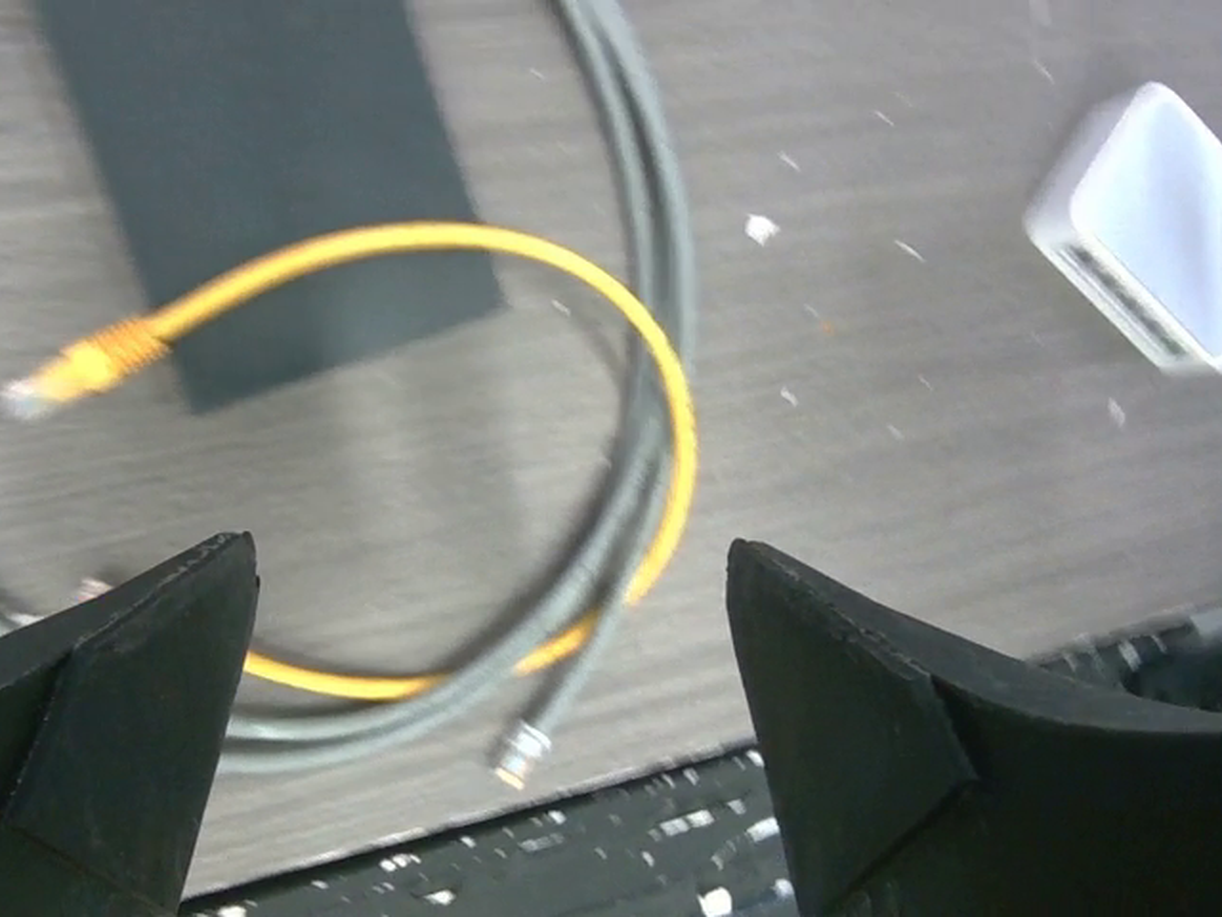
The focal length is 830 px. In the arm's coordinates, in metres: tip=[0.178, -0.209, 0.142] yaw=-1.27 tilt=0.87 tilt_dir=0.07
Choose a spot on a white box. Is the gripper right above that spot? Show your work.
White box: at (1158, 224)
Spot straight below the gripper: (390, 506)
Gap right in the picture ≈ 0.295 m
Gap up in the picture ≈ 0.105 m
Picture right, in the arm's axes = (cos(yaw), sin(yaw)) = (cos(-1.27), sin(-1.27)) = (0.296, -0.955)
Picture up, in the arm's axes = (-sin(yaw), cos(yaw)) = (0.955, 0.296)
Move = gap right * picture right + gap up * picture up = 0.295 * (0.296, -0.955) + 0.105 * (0.955, 0.296) = (0.188, -0.251) m
New position = tip + move = (0.178, -0.209) + (0.188, -0.251) = (0.366, -0.460) m
Distance to move = sqrt(0.188^2 + (-0.251)^2) = 0.314 m
Lined up (within 0.02 m)? 0.314 >= 0.02, so no
